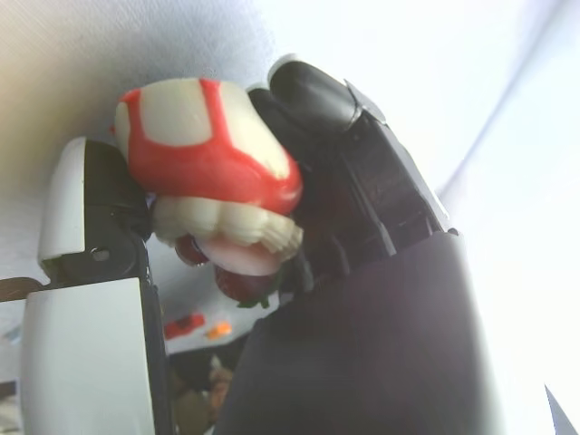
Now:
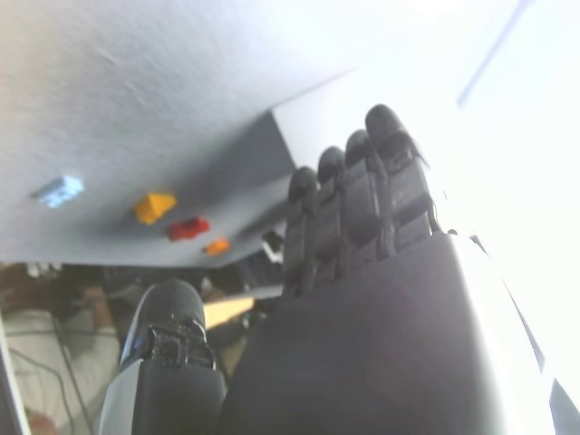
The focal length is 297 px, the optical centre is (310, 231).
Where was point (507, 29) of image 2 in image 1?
[491, 118]
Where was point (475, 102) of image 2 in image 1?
[469, 181]
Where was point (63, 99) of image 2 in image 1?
[19, 266]
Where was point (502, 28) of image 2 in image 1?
[486, 118]
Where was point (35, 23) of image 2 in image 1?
out of view
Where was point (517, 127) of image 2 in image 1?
[518, 206]
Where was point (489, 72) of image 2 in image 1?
[480, 155]
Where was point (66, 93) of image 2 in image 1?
[20, 262]
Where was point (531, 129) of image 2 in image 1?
[533, 209]
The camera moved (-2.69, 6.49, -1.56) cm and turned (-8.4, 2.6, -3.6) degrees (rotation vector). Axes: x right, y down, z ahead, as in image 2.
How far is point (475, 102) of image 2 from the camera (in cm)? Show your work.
Same point in image 1: (469, 181)
Lens distortion: small
Corrected for the turn = (469, 181) rotated by (8.4, -2.6, 3.6) degrees = (461, 146)
Shift in y = 146 - 102 = 44 px
Pixels from centre = 146 - 231 = -85 px
Depth = (focal length * move down - pixels from centre * move ahead) / shift = (297 * 6.49 - (-85) * (-1.56)) / 44 = (1927.53 - 132.6) / 44 = 1794.93 / 44 = 40.8 cm
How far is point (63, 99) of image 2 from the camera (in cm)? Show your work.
Same point in image 1: (19, 266)
Lens distortion: small
Corrected for the turn = (19, 266) rotated by (8.4, -2.6, 3.6) degrees = (-8, 203)
Shift in y = 203 - 99 = 104 px
Pixels from centre = 203 - 231 = -28 px
Depth = (focal length * move down - pixels from centre * move ahead) / shift = (297 * 6.49 - (-28) * (-1.56)) / 104 = (1927.53 - 43.68) / 104 = 1883.85 / 104 = 18.1 cm
